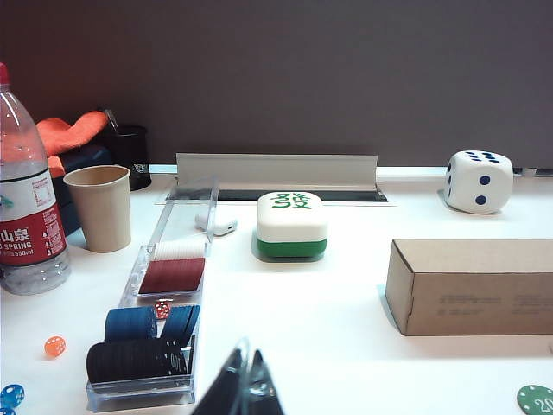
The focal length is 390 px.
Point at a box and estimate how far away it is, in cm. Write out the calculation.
Location: (475, 290)
Edge pixels: (469, 239), (469, 335)
Apparent span = 335 - 239 = 96 px
Actual span ≈ 9.0 cm
Depth = focal length × actual span / apparent span = 390 × 9.0 / 96 = 36.6 cm
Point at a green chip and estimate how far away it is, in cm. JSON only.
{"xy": [537, 399], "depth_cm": 29.6}
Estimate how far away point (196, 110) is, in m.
0.713
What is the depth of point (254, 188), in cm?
70.9
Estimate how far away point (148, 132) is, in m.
0.731
